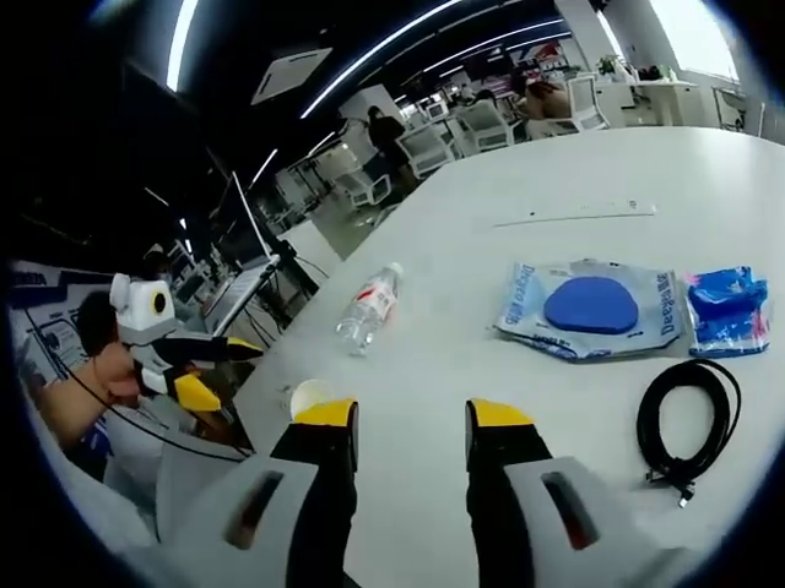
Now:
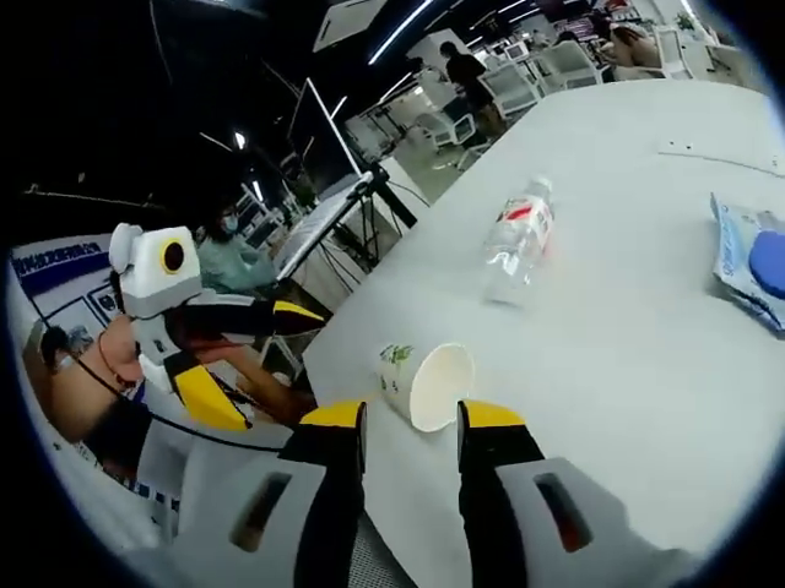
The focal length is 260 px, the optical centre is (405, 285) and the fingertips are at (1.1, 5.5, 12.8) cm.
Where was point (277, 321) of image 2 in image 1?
[230, 352]
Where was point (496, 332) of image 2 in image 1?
[350, 375]
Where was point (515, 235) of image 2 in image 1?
[359, 311]
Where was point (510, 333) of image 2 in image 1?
[358, 375]
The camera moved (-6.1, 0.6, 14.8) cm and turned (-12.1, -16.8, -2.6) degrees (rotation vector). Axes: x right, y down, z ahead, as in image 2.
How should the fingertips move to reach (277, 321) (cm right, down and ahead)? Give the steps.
Match in image 1: (230, 352)
Lens distortion: too large to triangulate
Depth ~ 20.0 cm
Right of the camera ~ -10.9 cm
Down from the camera ~ 3.0 cm
Offset = (right, down, depth) - fingertips = (-10.9, 3.0, 20.0) - (1.1, 5.5, 12.8) = (-12.0, -2.5, 7.2) cm
Between the fingers? no
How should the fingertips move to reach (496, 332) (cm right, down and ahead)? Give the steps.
Match in image 1: (350, 375)
Lens distortion: too large to triangulate
Depth ~ 23.5 cm
Right of the camera ~ 8.6 cm
Down from the camera ~ 4.5 cm
Offset = (right, down, depth) - fingertips = (8.6, 4.5, 23.5) - (1.1, 5.5, 12.8) = (7.5, -1.0, 10.7) cm
Between the fingers? no
